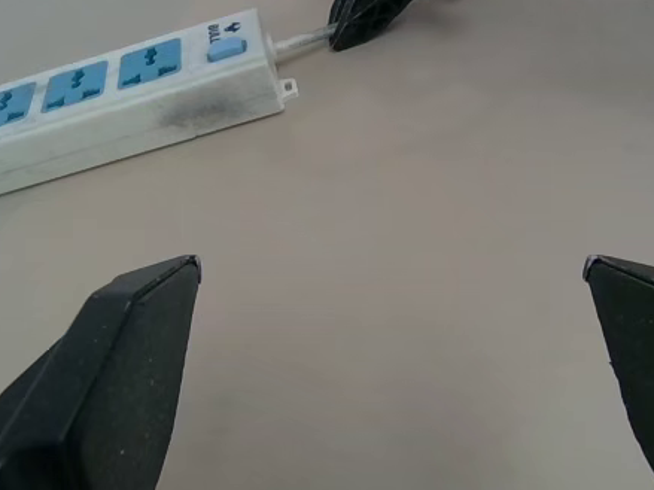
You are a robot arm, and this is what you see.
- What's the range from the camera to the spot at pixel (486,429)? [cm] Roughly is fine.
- Its depth is about 18 centimeters.
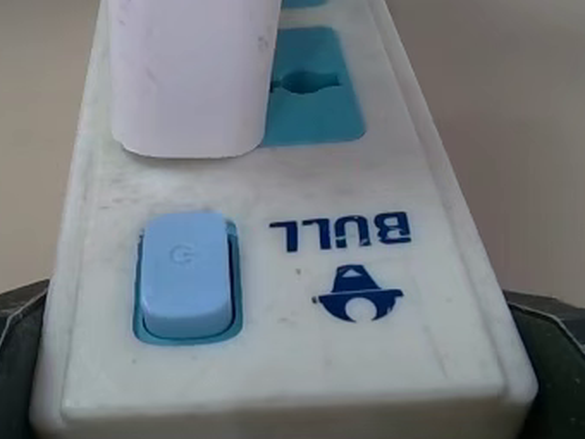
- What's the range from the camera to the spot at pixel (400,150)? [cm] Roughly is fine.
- Its depth is about 10 centimeters.
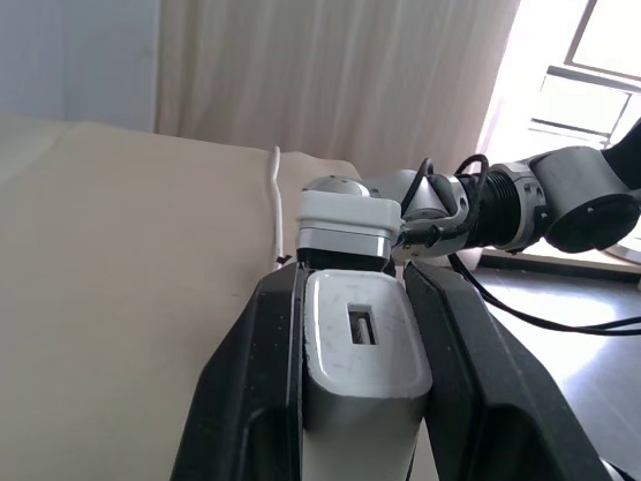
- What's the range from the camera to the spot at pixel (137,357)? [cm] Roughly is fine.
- Its depth is about 27 centimeters.
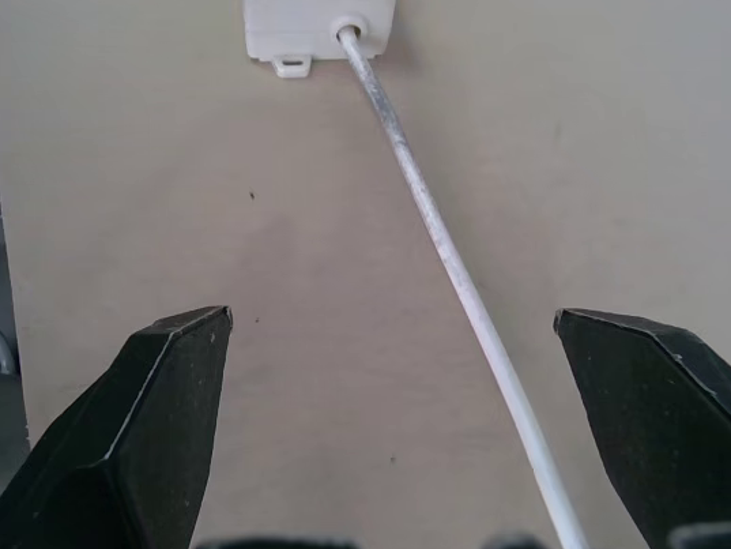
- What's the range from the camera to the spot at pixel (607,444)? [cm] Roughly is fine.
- Its depth is about 9 centimeters.
